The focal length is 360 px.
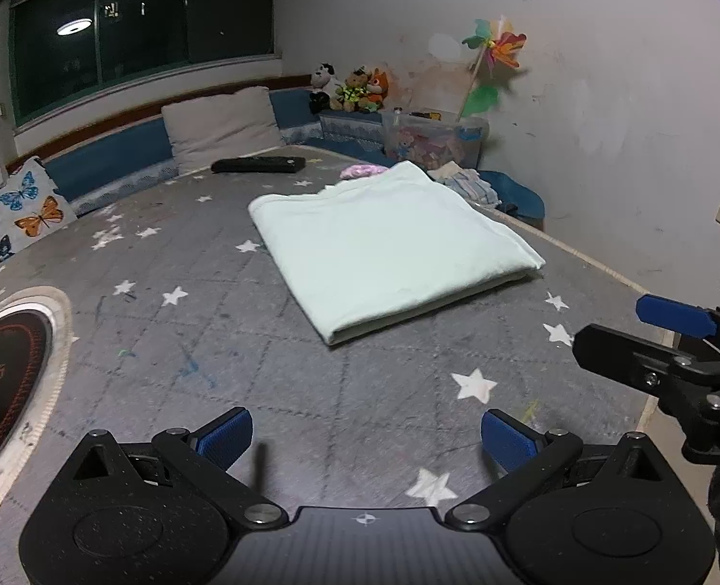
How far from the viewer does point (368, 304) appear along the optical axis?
230 millimetres

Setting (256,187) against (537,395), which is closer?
(537,395)

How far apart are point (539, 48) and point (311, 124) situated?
1.387 metres

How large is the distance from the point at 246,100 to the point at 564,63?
1525 millimetres

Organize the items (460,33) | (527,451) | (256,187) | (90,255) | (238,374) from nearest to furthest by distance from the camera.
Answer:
(527,451), (238,374), (90,255), (256,187), (460,33)

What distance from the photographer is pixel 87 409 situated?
17.5cm

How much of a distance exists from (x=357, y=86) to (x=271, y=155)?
5.050 ft

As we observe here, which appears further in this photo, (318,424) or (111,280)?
(111,280)

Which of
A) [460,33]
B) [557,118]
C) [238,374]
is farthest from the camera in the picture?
[460,33]

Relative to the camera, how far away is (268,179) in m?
0.501

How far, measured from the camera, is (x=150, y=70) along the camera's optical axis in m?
1.864

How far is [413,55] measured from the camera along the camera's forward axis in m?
1.545

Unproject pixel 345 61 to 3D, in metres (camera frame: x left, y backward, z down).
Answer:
(0.096, -1.906, -1.461)

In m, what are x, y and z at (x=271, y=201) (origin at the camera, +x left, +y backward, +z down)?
(0.091, -0.355, -0.095)

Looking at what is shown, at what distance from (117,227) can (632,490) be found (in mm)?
542

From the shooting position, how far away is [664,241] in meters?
0.973

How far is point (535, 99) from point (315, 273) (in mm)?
1425

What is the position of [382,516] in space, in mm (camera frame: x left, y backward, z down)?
(-4, -57, 41)

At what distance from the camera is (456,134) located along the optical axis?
4.342ft

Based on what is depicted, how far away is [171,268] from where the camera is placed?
0.305 m

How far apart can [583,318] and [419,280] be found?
0.137 metres

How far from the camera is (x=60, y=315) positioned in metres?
0.255

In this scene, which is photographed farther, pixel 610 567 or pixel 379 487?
pixel 379 487
